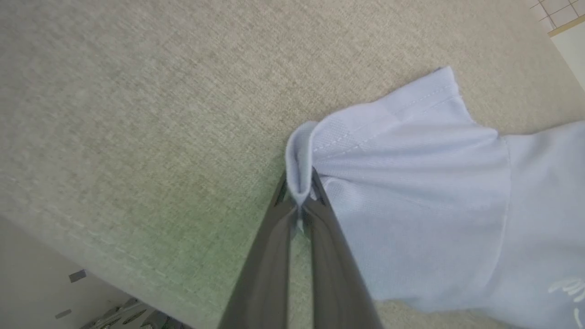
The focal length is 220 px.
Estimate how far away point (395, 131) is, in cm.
11.4
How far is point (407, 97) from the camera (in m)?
0.12
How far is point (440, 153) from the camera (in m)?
0.12
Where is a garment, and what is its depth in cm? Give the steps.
Location: (458, 199)
Edge pixels: (435, 71), (435, 310)
Size in the image = 310 - 71 = 239 px
Physical size ≈ 13.1 cm
Depth = focal length * physical size / size in the image = 220 * 13.1 / 239 = 12.1 cm
